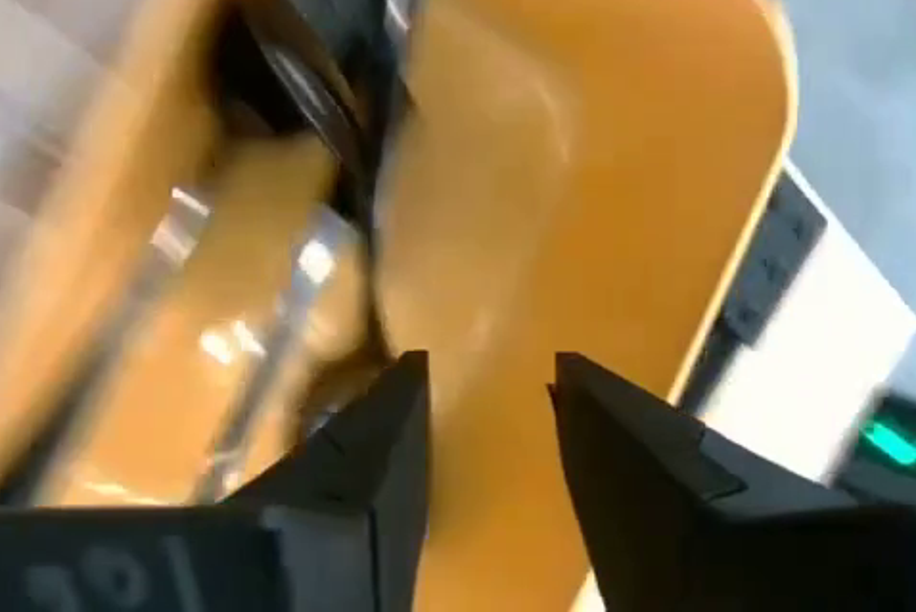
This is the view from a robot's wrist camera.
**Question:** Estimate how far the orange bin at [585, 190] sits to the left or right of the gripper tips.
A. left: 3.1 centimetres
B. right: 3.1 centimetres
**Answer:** B

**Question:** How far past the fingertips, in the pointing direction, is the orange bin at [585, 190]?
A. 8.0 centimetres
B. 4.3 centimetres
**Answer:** A

